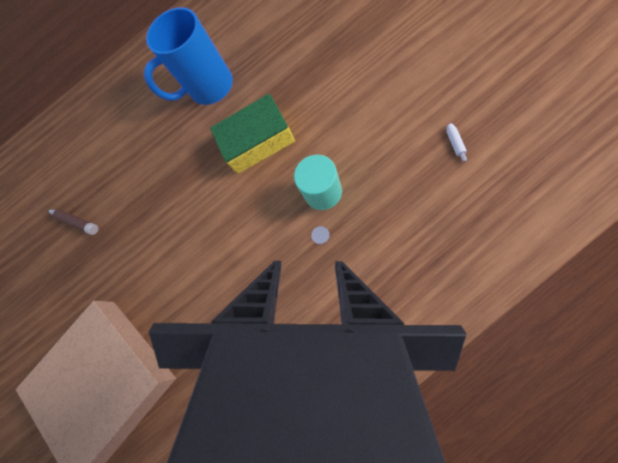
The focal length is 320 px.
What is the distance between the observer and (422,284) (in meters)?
0.358

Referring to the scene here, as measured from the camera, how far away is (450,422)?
107.4 cm

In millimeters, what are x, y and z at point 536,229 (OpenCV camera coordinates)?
(248, -2, 347)

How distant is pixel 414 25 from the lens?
17.81 inches

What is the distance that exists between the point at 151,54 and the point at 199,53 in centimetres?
20.1

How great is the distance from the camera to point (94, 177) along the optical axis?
1.659 feet

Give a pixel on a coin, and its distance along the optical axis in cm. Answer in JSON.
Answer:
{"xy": [320, 235], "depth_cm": 39.7}

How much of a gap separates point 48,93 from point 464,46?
2475 mm

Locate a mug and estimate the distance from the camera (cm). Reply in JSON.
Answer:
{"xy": [188, 59], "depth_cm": 41.5}

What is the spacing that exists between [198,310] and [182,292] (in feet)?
0.114

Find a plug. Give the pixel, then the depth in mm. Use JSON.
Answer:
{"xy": [457, 141], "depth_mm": 382}

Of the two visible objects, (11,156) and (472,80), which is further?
(11,156)

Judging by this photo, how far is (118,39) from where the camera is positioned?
1.972 metres

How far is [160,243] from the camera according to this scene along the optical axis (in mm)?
447

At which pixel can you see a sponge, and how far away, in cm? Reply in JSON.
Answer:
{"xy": [251, 134], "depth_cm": 41.4}

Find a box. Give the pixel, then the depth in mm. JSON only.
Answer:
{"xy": [93, 386], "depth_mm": 373}

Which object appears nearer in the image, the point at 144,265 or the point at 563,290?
the point at 144,265

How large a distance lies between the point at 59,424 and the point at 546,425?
4.235ft

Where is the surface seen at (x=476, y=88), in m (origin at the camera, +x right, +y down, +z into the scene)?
(0.214, -0.182, 0.406)

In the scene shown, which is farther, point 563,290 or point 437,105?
point 563,290

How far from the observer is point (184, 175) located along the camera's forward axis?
46.9 centimetres

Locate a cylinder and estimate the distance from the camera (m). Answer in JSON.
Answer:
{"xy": [318, 182], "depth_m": 0.357}

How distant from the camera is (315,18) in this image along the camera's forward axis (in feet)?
1.625
